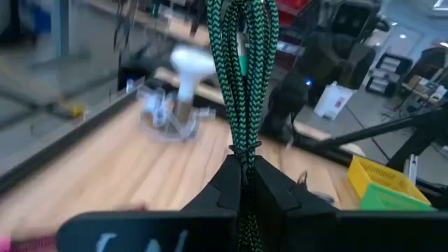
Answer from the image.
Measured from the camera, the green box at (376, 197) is 45.7 cm away.
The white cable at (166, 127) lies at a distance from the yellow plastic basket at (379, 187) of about 48.7 cm.
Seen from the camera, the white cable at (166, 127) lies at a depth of 48.7 cm.
